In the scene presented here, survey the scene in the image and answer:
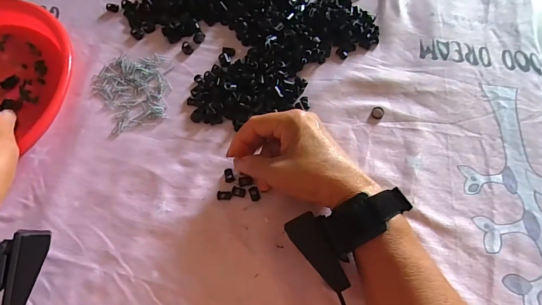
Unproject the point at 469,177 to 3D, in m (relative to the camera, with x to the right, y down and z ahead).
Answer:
(0.201, 0.025, 0.351)

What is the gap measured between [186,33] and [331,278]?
0.329 meters

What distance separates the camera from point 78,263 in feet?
1.115

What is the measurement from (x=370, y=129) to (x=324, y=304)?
0.185 meters

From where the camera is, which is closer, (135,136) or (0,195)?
(0,195)

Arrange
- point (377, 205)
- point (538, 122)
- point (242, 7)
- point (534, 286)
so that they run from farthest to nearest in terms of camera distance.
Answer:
point (242, 7), point (538, 122), point (534, 286), point (377, 205)

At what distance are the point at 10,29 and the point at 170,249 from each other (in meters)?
0.367

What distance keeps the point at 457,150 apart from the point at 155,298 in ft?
1.096

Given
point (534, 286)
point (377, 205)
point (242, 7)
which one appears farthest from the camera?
point (242, 7)

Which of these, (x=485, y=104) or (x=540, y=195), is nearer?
(x=540, y=195)

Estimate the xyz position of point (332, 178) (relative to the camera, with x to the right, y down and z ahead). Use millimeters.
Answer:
(51, 21, 288)

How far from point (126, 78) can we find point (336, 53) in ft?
0.834

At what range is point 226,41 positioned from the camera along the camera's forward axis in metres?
0.434

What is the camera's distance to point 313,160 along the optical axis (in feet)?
0.963

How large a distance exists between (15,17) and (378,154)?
486 mm

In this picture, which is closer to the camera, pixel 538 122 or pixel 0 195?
pixel 0 195

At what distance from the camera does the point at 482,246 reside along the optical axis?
1.066 ft

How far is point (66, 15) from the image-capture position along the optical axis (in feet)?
1.527

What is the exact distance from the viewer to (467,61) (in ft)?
1.311

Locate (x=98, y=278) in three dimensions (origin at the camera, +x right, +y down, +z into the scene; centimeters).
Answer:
(-16.4, 12.1, 33.3)

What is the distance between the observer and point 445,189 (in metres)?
0.348

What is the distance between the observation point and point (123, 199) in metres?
0.361

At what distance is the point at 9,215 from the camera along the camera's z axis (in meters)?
0.364
